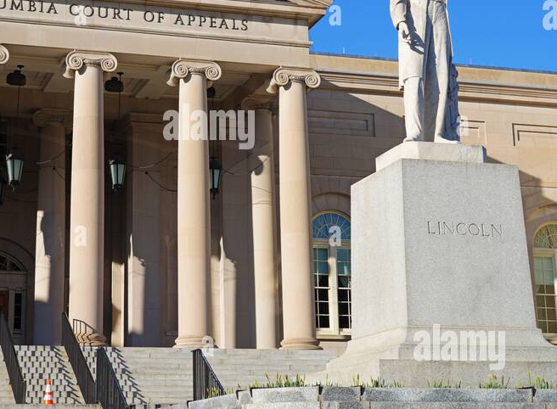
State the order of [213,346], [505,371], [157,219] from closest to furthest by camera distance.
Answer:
[505,371]
[213,346]
[157,219]

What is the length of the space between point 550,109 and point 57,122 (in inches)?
667

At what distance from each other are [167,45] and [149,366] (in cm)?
879

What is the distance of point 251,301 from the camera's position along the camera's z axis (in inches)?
1292

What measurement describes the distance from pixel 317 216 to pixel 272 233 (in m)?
4.73

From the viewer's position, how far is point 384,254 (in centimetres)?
1170

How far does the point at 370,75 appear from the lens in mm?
36446

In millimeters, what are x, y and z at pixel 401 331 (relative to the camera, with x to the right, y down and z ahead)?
(1187, 1230, 11088)

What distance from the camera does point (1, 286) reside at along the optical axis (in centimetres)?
3480

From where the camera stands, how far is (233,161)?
110ft

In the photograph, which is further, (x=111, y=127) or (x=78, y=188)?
(x=111, y=127)

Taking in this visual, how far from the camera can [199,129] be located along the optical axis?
2915 cm

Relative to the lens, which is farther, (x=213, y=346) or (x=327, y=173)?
(x=327, y=173)

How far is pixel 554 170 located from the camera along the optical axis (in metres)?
38.7

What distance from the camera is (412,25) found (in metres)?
12.5

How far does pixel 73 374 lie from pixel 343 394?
16.0 metres

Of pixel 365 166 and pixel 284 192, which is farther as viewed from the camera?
pixel 365 166

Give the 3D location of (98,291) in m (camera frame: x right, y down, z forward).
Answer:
(-4.41, 2.14, 27.54)

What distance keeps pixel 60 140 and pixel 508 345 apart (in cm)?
2432

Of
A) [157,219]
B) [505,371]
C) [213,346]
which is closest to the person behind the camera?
[505,371]

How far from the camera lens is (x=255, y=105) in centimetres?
3235

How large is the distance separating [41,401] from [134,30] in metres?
11.0

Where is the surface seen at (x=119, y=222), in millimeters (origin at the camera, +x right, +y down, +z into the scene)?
(-4999, 576, 35204)
